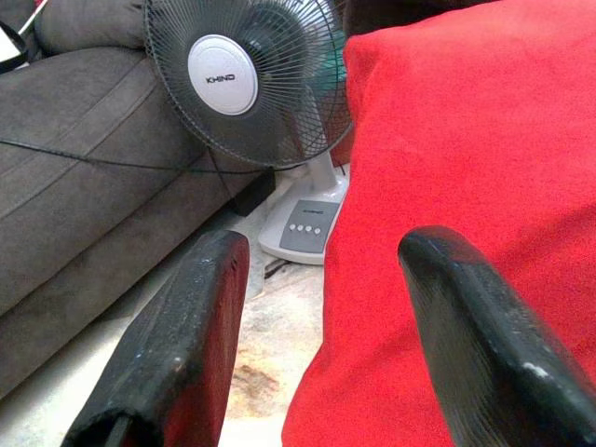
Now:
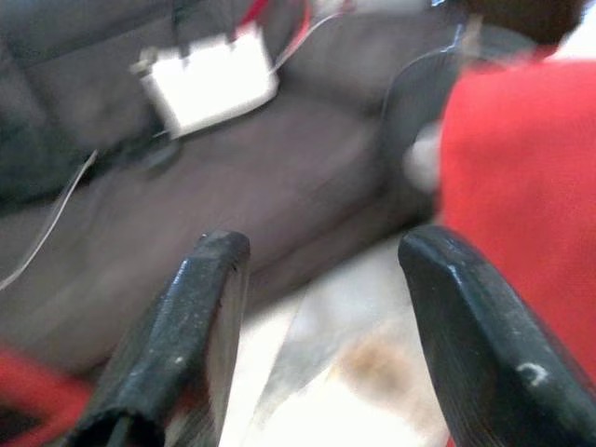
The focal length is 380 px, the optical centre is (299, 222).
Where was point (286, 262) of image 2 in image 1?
[77, 272]
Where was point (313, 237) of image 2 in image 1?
[105, 227]
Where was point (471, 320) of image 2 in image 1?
on the gripper
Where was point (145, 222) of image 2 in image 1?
out of view
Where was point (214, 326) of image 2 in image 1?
on the gripper
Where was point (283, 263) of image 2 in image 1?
[72, 275]
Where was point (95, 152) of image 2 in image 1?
out of view
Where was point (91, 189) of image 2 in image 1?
out of view
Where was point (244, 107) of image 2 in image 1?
out of view
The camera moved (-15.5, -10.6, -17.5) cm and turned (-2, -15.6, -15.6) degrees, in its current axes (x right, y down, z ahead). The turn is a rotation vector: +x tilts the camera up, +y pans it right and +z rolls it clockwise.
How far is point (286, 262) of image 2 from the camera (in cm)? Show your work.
Match in image 1: (77, 272)
Lens distortion: small
Without the rotation = (77, 272) rotated by (2, 15.6, 15.6) degrees = (196, 212)
Parallax in x = 196 − 286 = -90 px
Pixels from centre = 196 − 299 = -103 px
Depth = (focal length × move right − pixels from centre × move ahead) ÷ parallax = (380 × (-15.5) − (-103) × (-17.5)) ÷ (-90) = (-5890 − 1802.5) ÷ (-90) = -7692.5 ÷ (-90) = 85.5 cm
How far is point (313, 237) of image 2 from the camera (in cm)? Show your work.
Match in image 1: (105, 227)
Lens distortion: small
Without the rotation = (105, 227) rotated by (2, 15.6, 15.6) degrees = (228, 179)
Parallax in x = 228 − 313 = -85 px
Pixels from centre = 228 − 299 = -71 px
Depth = (focal length × move right − pixels from centre × move ahead) ÷ parallax = (380 × (-15.5) − (-71) × (-17.5)) ÷ (-85) = (-5890 − 1242.5) ÷ (-85) = -7132.5 ÷ (-85) = 83.9 cm
